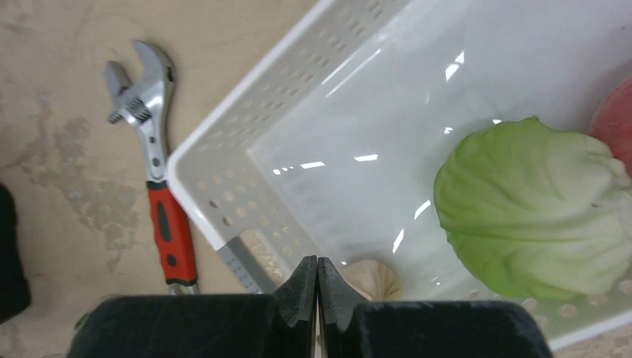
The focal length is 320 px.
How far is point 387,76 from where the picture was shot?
231mm

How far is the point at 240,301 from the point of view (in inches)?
1.29

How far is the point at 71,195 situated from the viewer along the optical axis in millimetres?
356

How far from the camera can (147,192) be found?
30.5 centimetres

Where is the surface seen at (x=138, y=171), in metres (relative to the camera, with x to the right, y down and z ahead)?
(-0.183, -0.011, 0.320)

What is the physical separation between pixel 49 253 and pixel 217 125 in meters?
0.36

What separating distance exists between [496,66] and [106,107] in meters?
0.34

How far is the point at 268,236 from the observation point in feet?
0.79

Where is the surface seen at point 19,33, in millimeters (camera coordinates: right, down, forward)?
(-303, -150, 321)

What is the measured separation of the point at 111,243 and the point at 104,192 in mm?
60

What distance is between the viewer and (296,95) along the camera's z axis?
0.782ft

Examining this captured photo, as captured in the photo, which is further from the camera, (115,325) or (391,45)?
(391,45)

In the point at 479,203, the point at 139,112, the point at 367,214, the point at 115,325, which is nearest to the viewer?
the point at 115,325

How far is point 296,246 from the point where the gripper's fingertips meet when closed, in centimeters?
11.4

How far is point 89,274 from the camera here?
0.38 m

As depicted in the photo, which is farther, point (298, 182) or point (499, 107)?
point (298, 182)

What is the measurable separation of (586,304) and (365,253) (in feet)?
0.47

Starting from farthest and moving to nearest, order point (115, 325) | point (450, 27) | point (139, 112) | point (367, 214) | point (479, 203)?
point (139, 112)
point (367, 214)
point (450, 27)
point (479, 203)
point (115, 325)

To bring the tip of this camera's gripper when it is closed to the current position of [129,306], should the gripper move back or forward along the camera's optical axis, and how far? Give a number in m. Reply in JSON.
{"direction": "back", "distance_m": 0.113}

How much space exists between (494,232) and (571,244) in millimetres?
30

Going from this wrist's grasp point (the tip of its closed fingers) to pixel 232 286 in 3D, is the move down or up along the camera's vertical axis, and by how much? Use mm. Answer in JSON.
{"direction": "down", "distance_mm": 66}

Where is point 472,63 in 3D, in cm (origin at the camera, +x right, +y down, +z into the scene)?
(10.0, -8.0, 21.3)

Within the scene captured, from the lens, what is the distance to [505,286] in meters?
0.16

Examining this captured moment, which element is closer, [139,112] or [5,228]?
[139,112]

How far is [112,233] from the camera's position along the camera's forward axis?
0.35 metres

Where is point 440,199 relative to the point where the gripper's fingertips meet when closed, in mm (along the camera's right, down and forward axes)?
(69, -27, 36)

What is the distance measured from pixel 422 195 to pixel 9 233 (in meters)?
0.48
